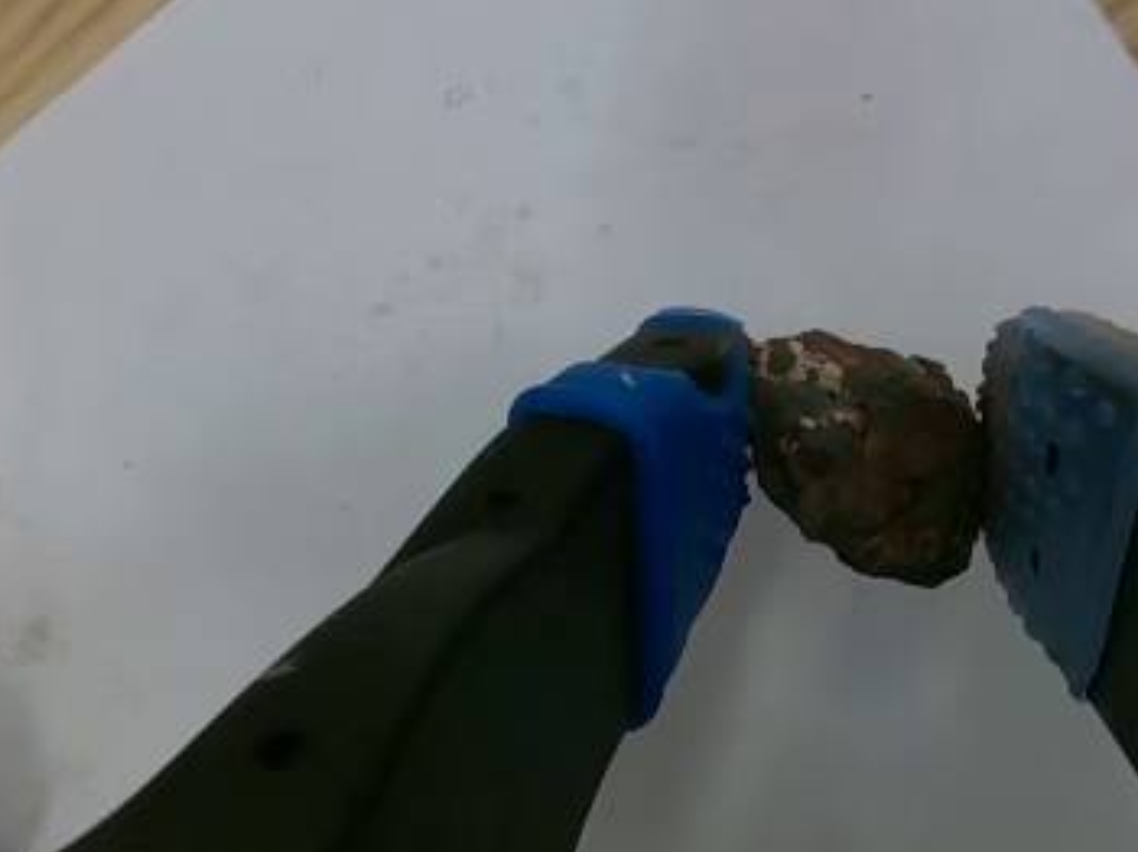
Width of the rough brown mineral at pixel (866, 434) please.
1.0 inches
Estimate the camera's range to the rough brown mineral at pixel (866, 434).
5.3 inches
